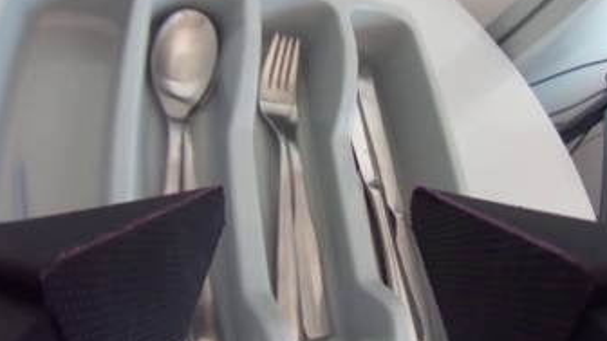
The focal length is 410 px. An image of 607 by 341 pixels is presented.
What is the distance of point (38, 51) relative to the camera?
21.1cm

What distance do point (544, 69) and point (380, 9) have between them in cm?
72.9

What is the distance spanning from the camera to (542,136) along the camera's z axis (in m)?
0.413

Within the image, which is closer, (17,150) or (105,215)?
(105,215)

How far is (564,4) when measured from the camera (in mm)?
376

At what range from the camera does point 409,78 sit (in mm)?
283

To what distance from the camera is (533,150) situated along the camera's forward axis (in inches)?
15.45

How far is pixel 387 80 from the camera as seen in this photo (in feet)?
0.978

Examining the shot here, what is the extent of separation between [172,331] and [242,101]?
0.151 metres

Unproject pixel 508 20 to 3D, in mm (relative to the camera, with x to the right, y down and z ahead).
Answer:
(263, -183, 452)

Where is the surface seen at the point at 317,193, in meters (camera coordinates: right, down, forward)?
(0.008, 0.015, 0.252)

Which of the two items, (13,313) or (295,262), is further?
(295,262)

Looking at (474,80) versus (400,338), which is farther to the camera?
(474,80)

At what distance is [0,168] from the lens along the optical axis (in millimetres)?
178

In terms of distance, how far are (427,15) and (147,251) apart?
0.410m

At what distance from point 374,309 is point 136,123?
0.146 m

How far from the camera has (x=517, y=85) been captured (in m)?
0.431
